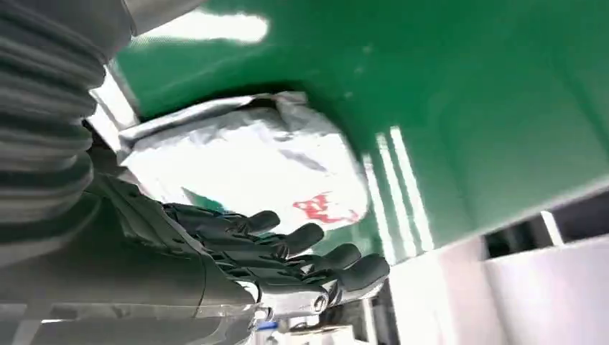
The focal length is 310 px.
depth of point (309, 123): 250 millimeters
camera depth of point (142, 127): 284 millimeters
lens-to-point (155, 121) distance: 278 millimeters
